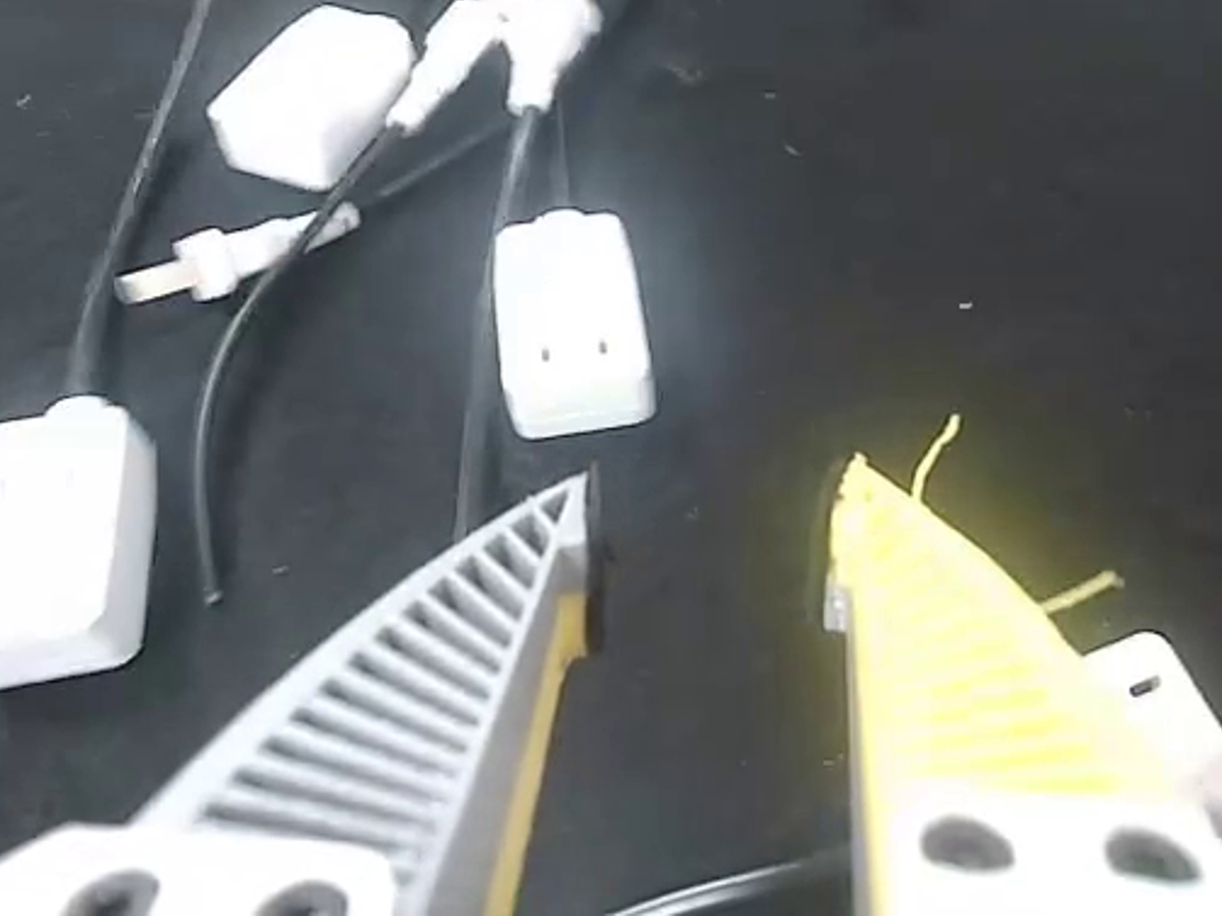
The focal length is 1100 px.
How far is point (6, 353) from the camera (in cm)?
25.9
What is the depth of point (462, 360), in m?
0.254
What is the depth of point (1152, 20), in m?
0.337
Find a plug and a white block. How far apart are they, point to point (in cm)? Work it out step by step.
Plug: pixel (59, 492), depth ~ 22.2 cm
White block: pixel (295, 115), depth ~ 26.8 cm
Difference in the image plane ~ 8.9 cm
Depth difference = 26.8 - 22.2 = 4.6 cm
Straight-line distance = sqrt(difference in the image plane**2 + depth difference**2) = sqrt(8.9**2 + 4.6**2) = 10.0 cm
